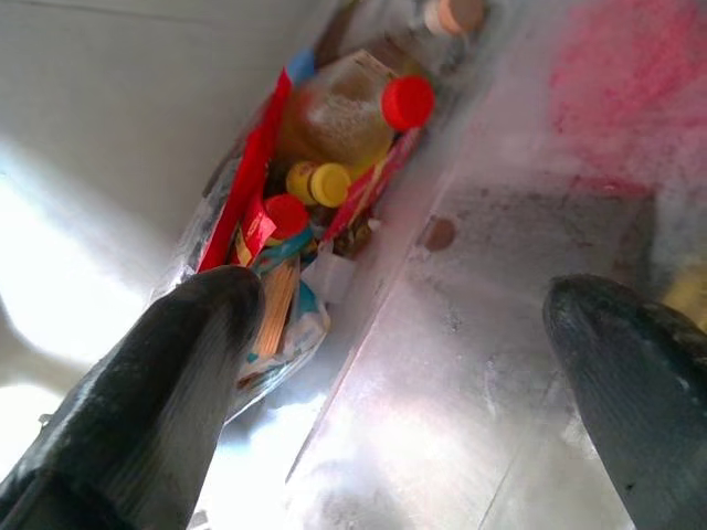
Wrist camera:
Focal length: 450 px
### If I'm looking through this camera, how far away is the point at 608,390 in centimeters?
approx. 7.8 centimeters

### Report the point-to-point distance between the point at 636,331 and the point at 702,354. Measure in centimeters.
approx. 0.8 centimeters

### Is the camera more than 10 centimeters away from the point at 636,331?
nope

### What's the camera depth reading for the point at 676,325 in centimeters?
approx. 6.9 centimeters

